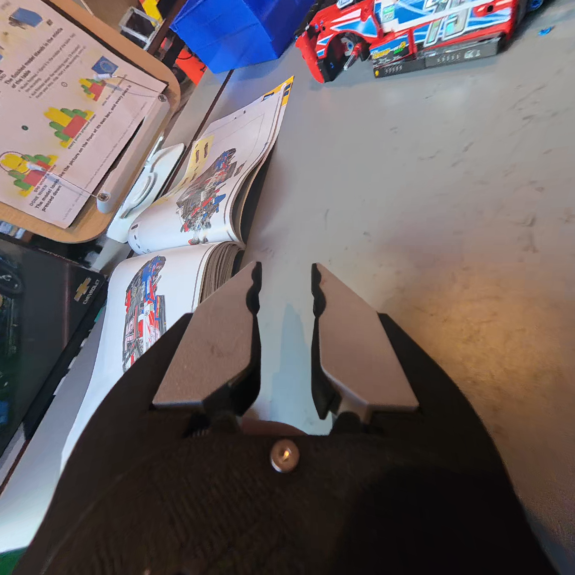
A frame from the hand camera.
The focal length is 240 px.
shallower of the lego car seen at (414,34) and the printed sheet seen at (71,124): lego car
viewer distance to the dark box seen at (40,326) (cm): 38.0
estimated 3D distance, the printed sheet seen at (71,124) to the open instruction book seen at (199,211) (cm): 27.9
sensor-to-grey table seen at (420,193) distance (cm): 16.0
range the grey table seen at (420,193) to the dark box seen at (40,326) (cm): 54.0
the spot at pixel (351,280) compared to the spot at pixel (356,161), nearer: spot at pixel (351,280)
